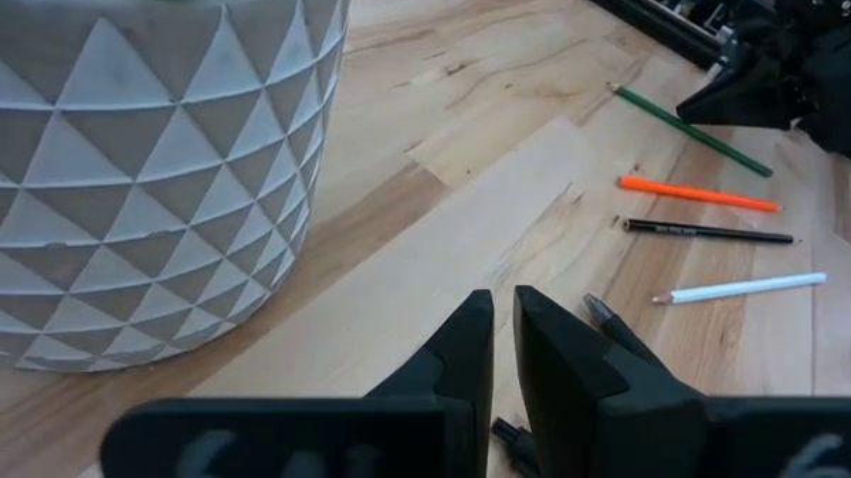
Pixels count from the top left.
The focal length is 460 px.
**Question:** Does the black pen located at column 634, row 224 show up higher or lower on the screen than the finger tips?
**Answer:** Higher.

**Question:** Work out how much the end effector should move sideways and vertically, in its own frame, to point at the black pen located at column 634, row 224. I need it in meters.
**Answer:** Right: 0.10 meters, down: 0.04 meters.

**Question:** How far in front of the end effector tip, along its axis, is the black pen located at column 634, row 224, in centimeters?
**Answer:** 18 centimeters.

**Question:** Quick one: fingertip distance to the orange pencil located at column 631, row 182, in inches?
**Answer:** 10 inches.

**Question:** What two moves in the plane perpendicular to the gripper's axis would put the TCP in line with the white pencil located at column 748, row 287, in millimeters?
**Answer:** Right: 173 millimeters, down: 79 millimeters.

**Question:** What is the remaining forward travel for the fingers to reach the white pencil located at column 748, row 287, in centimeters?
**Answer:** 16 centimeters.

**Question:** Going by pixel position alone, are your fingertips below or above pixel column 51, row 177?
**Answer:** Below.

